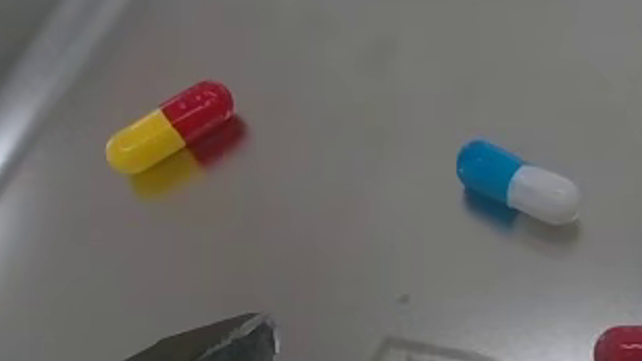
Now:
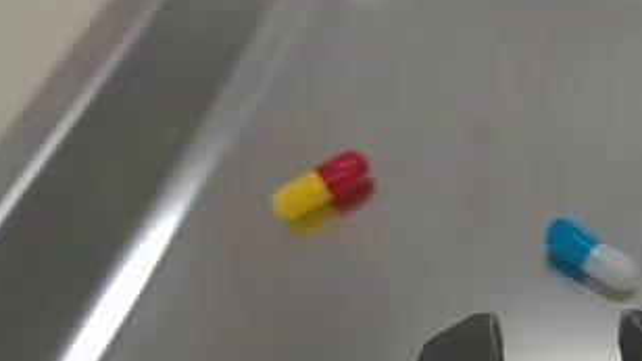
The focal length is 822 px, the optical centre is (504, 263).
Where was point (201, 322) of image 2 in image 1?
[7, 311]
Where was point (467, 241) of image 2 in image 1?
[359, 182]
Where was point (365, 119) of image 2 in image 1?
[233, 48]
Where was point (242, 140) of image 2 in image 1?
[79, 85]
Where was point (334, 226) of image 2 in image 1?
[194, 182]
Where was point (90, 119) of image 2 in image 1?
out of view
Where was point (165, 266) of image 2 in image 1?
out of view
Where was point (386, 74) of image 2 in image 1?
out of view
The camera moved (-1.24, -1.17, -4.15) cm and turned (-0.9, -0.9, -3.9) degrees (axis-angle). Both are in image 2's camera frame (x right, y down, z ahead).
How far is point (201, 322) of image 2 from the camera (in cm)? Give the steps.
Same point in image 1: (7, 311)
Lens distortion: too large to triangulate
Estimated depth ≈ 16.6 cm
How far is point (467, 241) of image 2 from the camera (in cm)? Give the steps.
Same point in image 1: (359, 182)
Lens distortion: small
With the camera's turn undone = (359, 182) rotated by (0.9, 0.9, 3.9) degrees = (378, 160)
Parallax in x = 378 − 467 = -89 px
Pixels from centre = 378 − 504 = -126 px
Depth = (focal length × move right − pixels from centre × move ahead) / parallax = (822 × (-1.24) − (-126) × (-4.15)) / (-89) = (-1019.28 − 522.9) / (-89) = -1542.18 / (-89) = 17.3 cm
